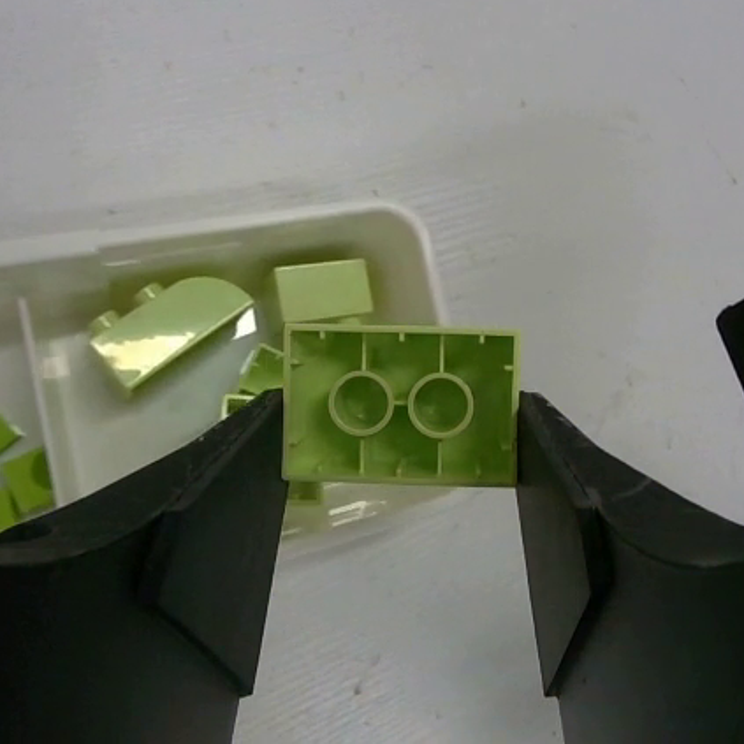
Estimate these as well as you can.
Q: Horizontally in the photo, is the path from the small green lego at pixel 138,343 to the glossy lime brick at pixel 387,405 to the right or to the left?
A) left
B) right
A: B
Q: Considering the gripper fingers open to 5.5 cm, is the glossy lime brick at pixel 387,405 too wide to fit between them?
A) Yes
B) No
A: B
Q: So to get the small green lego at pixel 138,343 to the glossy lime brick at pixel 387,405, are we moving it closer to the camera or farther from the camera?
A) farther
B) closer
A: B
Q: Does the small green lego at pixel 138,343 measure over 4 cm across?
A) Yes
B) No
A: B
